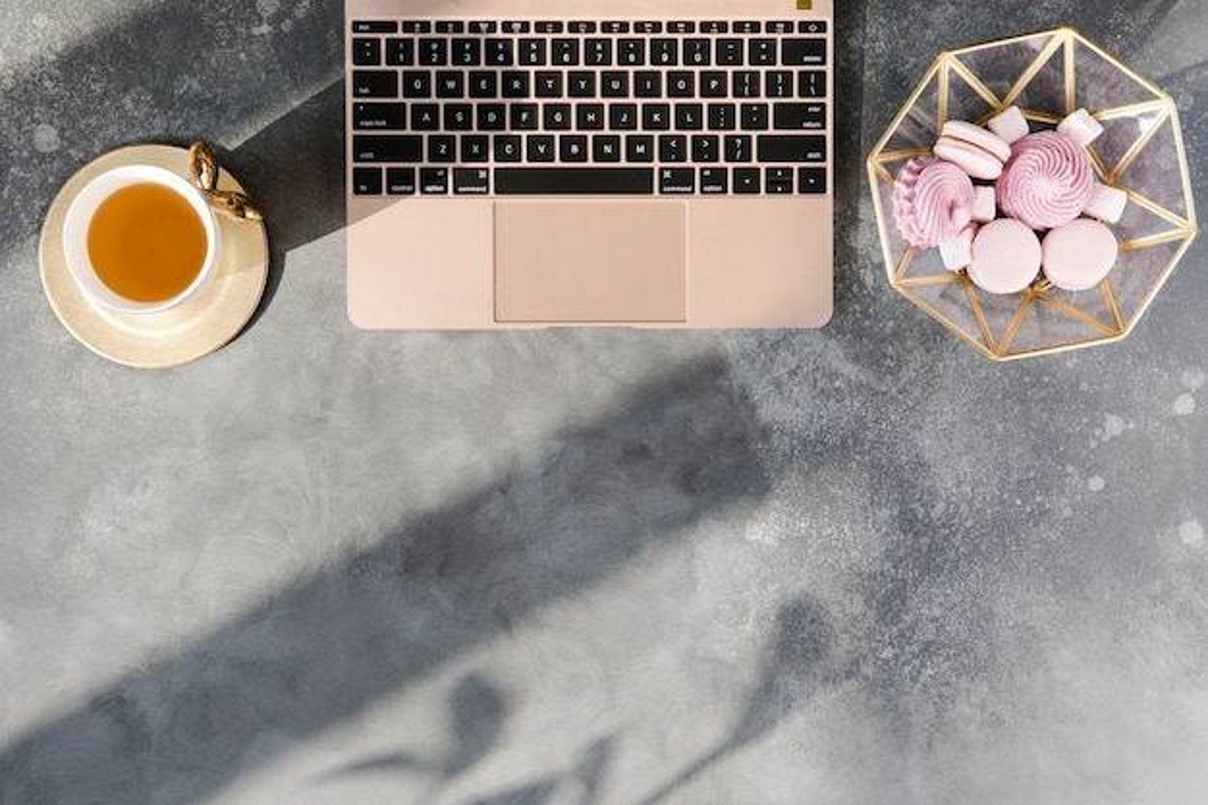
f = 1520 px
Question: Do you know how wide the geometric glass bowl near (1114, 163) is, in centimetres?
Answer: For the geometric glass bowl near (1114, 163), the width is 18.3 cm.

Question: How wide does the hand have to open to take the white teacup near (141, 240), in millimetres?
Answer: The span of the white teacup near (141, 240) from edge to edge is 89 mm.

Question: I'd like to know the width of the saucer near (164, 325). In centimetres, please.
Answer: The width of the saucer near (164, 325) is 13.0 cm.

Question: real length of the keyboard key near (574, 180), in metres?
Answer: Based on the photo, the length of the keyboard key near (574, 180) is estimated at 0.091 m.

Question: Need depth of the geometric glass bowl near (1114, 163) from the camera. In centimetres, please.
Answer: The distance between the lens and the geometric glass bowl near (1114, 163) is 87.7 cm.

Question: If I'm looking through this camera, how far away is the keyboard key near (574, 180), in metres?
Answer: The keyboard key near (574, 180) has a depth from the camera of 0.882 m.

